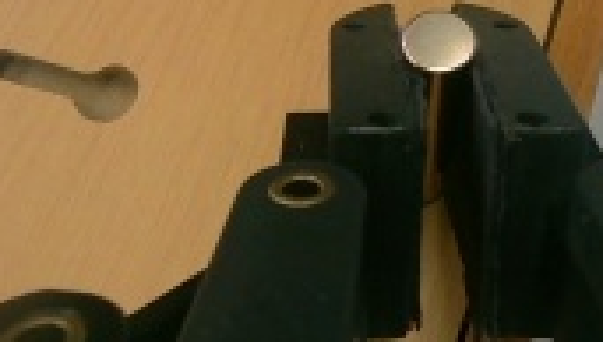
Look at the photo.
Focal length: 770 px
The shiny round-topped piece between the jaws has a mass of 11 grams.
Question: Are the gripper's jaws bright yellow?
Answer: No, they're black.

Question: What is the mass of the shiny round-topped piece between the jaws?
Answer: Its mass is 11 grams.

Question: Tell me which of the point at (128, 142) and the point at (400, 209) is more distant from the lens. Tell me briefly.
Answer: It's the point at (128, 142).

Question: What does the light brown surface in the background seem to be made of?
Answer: It seems to be made of wood or a wood-look laminate.

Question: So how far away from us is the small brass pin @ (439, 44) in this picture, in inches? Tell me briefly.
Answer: Roughly 4 inches.

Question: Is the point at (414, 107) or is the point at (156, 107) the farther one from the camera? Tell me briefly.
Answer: The point at (156, 107), by depth.

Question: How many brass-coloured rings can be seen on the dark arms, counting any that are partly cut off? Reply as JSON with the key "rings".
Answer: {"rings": 2}

